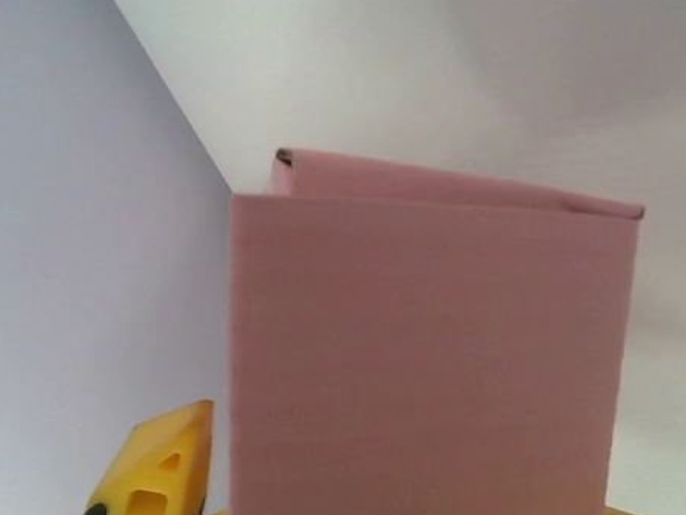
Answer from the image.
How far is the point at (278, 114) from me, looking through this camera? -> 395 mm.
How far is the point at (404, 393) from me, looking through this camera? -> 58 mm.
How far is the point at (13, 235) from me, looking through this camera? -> 673 mm.
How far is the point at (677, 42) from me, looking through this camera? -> 128 mm.
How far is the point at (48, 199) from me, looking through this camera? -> 681 mm.
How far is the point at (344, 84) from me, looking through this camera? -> 283 mm.
